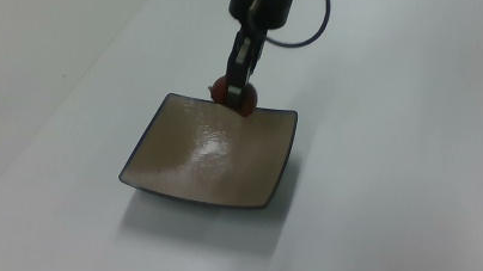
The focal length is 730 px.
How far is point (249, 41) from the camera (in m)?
0.89
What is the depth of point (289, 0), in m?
0.87
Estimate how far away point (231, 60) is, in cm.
87.4
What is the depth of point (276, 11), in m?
0.87
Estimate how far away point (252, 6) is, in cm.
86.3
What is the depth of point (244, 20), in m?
0.88
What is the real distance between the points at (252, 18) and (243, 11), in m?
0.01
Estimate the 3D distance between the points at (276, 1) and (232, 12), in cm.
5.9
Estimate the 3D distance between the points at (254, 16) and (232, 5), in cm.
3.4
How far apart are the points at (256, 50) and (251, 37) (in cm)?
3.1
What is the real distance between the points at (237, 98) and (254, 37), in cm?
10.1
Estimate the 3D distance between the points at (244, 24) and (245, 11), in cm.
1.7
